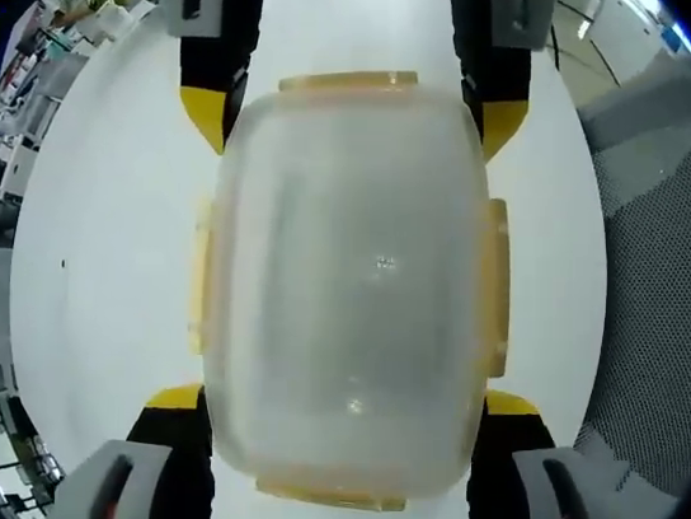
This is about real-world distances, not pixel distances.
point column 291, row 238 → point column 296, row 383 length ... 67 mm.
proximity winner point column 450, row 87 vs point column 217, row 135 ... Point column 217, row 135.
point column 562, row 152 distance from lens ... 152 mm.
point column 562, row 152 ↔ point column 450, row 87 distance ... 106 mm.
